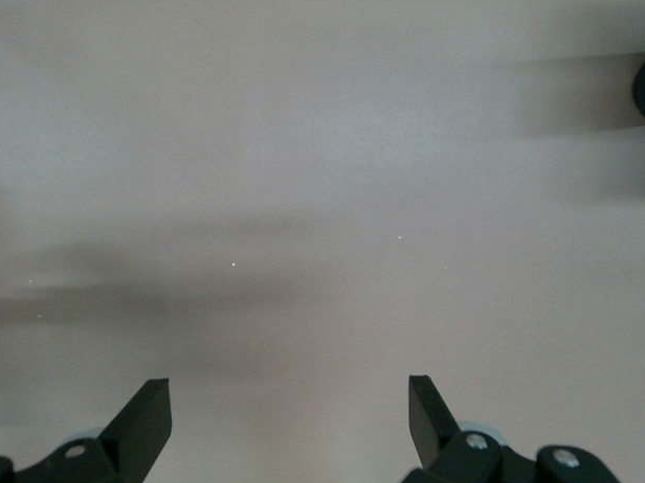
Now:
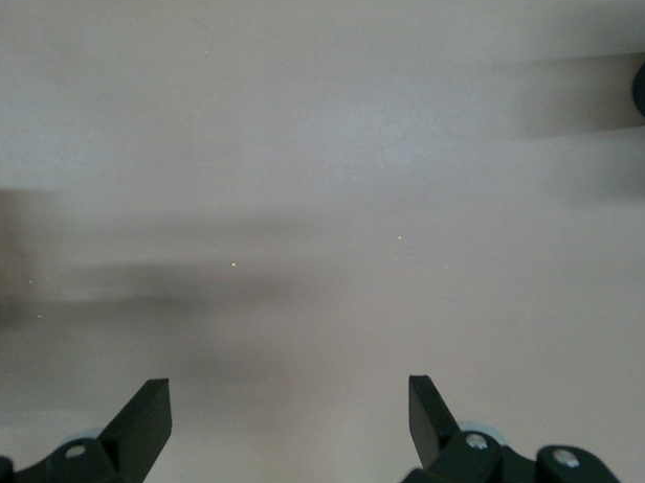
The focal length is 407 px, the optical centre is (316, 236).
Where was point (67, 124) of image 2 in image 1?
[66, 124]
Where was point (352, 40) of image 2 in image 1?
[352, 39]
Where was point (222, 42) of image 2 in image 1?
[222, 41]
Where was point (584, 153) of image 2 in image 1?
[585, 153]
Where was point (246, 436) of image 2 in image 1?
[246, 436]
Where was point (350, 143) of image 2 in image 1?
[350, 143]
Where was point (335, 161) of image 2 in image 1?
[335, 161]
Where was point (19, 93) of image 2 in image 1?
[18, 92]
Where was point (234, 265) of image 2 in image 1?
[233, 265]
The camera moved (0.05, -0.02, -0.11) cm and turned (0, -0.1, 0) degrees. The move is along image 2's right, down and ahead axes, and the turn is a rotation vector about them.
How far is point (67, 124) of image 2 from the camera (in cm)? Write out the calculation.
Same point in image 1: (66, 124)
Lens distortion: small
With the camera's turn undone = (66, 124) rotated by (0, 0.1, 0) degrees = (67, 124)
Shift in x = 67 - 67 = 0 px, too small to triangulate
Depth ≈ 57.0 cm
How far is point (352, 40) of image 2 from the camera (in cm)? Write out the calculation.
Same point in image 1: (352, 39)
Lens distortion: small
With the camera's turn undone = (352, 39) rotated by (0, 0.1, 0) degrees = (353, 39)
Shift in x = 353 - 352 = 1 px, too small to triangulate
Depth ≈ 54.7 cm
